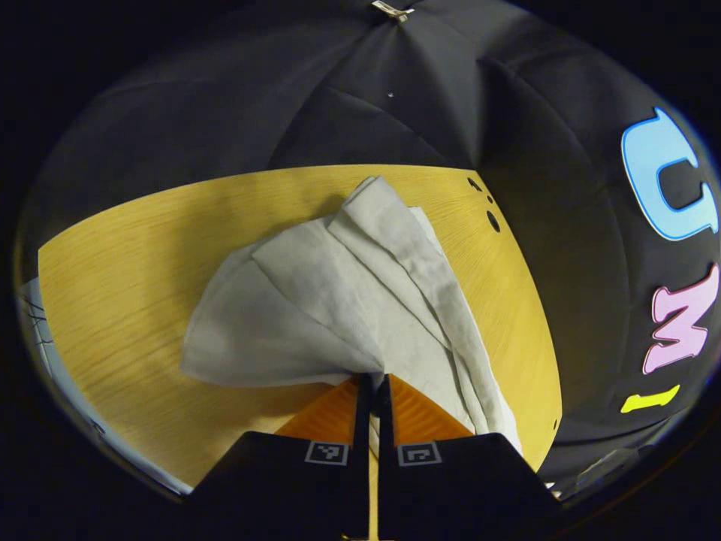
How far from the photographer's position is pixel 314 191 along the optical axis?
16.8 cm

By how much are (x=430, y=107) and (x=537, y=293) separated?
0.64 meters

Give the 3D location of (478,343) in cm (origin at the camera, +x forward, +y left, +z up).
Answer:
(21.5, -12.1, -8.5)

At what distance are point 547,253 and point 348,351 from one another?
61.6 centimetres

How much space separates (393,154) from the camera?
54.8cm

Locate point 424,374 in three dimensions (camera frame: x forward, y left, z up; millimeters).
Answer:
(168, -49, -93)

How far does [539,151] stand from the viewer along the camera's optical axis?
0.38m

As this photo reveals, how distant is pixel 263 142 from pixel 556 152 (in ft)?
2.08

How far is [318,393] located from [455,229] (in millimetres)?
281

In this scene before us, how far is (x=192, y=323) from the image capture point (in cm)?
9.3

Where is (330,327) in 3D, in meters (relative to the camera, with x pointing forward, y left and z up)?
(0.136, 0.018, -0.037)

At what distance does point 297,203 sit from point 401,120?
500mm

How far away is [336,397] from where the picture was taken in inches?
3.94

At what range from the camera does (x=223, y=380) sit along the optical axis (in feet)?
0.30

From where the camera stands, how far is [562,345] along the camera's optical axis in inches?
20.32

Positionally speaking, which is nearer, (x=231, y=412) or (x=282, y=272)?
(x=231, y=412)

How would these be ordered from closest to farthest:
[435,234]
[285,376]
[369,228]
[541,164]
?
[285,376], [369,228], [435,234], [541,164]

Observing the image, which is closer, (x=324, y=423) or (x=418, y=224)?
(x=324, y=423)

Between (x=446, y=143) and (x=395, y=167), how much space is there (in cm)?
39.1

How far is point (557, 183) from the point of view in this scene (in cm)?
37.9

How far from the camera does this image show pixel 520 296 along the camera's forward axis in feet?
1.36

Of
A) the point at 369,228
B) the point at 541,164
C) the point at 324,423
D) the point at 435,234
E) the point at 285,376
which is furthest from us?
the point at 541,164

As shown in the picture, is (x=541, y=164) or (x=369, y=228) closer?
(x=369, y=228)
